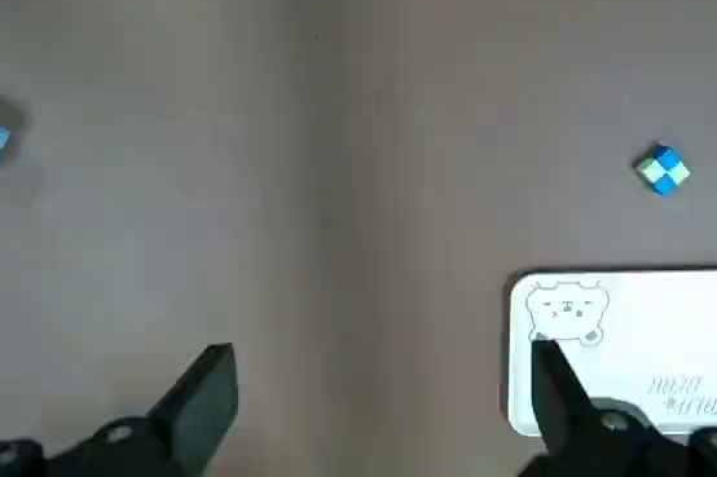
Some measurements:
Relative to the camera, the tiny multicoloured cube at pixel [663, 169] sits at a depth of 56 centimeters.
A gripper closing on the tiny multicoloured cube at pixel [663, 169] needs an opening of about 5 centimeters.
